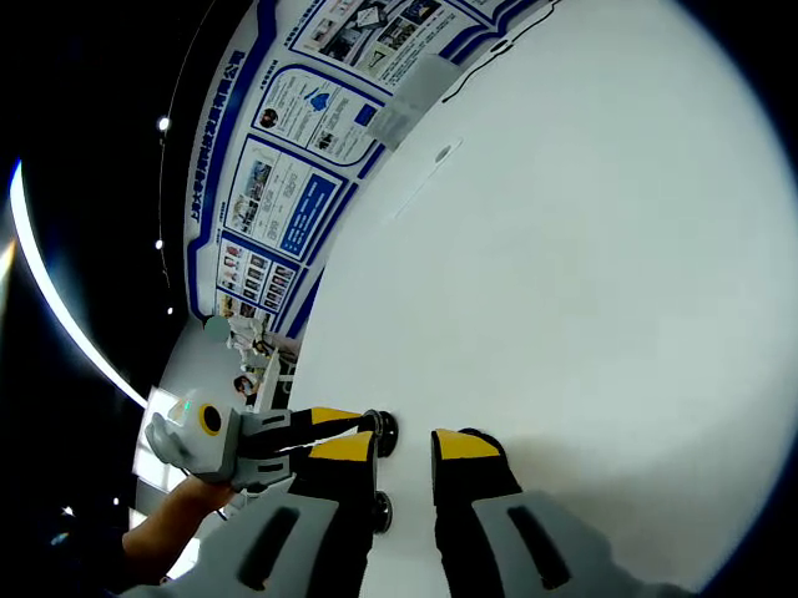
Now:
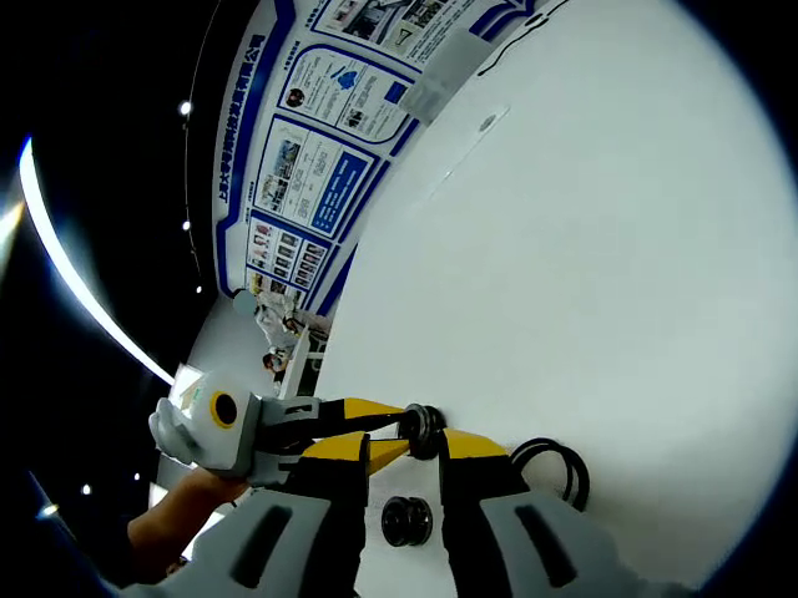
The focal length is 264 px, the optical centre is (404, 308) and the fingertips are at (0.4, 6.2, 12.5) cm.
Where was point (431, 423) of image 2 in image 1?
[384, 425]
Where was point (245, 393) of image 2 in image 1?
[226, 407]
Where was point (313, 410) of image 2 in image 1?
[286, 419]
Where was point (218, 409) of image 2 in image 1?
[206, 418]
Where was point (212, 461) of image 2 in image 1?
[201, 465]
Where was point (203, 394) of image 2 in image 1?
[193, 405]
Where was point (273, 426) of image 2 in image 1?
[252, 436]
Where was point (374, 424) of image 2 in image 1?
[339, 426]
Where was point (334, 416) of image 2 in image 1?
[304, 423]
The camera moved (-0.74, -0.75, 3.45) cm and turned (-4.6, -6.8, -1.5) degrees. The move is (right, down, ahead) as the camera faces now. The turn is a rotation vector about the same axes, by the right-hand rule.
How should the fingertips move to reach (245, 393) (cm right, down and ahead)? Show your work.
Match in image 1: (226, 407)
Lens distortion: too large to triangulate
Estimated depth ≈ 18.1 cm
Right of the camera ≈ -13.1 cm
Down from the camera ≈ 6.9 cm
Offset = (right, down, depth) - fingertips = (-13.1, 6.9, 18.1) - (0.4, 6.2, 12.5) = (-13.5, 0.7, 5.6) cm
Would the fingertips close on that exact spot? no
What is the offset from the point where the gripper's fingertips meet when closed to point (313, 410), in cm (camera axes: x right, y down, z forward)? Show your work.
Match in image 1: (286, 419)
Lens distortion: too large to triangulate
Estimated depth ≈ 19.7 cm
Right of the camera ≈ -7.5 cm
Down from the camera ≈ 8.4 cm
Offset = (right, down, depth) - fingertips = (-7.5, 8.4, 19.7) - (0.4, 6.2, 12.5) = (-7.9, 2.2, 7.2) cm
Would the fingertips close on that exact spot? no
